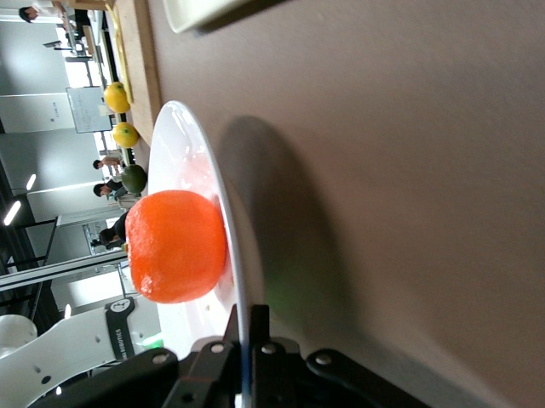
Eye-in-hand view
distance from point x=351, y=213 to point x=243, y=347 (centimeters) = 6.6
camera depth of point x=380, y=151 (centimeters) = 11.0
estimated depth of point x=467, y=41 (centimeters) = 7.7
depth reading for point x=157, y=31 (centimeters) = 38.8
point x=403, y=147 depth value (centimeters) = 10.1
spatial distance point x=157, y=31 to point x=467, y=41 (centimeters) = 40.0
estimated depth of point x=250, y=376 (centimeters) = 12.0
